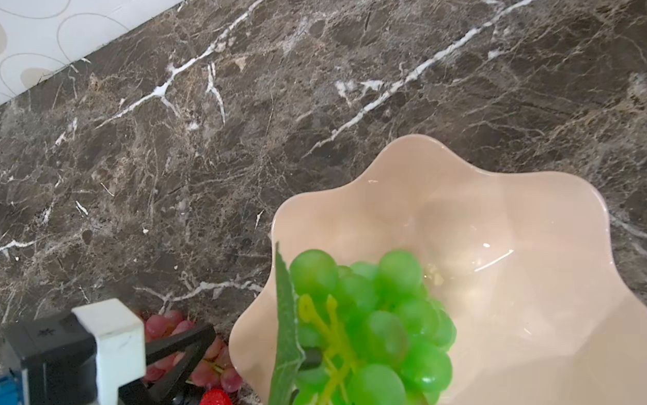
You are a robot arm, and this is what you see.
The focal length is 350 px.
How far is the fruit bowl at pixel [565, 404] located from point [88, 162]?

50.2 cm

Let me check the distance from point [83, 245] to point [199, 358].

23.1 cm

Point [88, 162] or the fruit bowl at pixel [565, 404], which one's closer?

the fruit bowl at pixel [565, 404]

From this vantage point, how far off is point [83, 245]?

38.8 cm

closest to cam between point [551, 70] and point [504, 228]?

point [504, 228]

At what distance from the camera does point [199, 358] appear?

26.3 cm

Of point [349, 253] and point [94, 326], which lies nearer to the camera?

point [94, 326]

